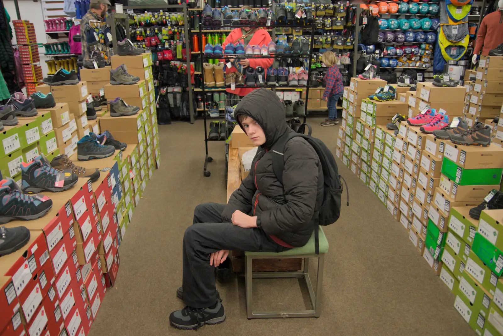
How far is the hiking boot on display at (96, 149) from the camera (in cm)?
291.2
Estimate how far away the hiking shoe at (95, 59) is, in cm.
422.7
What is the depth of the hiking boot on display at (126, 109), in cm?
374.6
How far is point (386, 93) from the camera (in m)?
3.96
